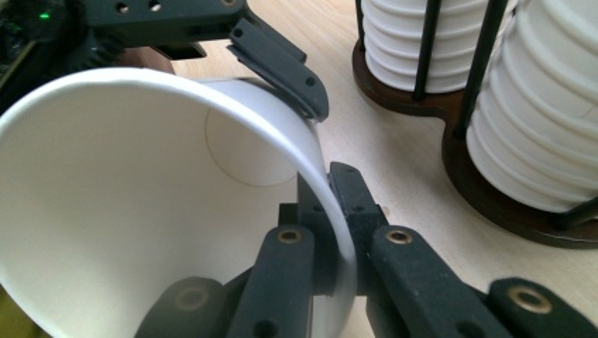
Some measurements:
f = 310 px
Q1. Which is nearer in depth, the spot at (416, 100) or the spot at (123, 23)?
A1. spot at (123, 23)

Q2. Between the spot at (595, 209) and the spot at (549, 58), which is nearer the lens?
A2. spot at (549, 58)

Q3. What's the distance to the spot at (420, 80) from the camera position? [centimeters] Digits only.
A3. 18.7

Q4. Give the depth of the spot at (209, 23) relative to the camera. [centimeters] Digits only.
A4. 9.8

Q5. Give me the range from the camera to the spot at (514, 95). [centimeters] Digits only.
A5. 12.3

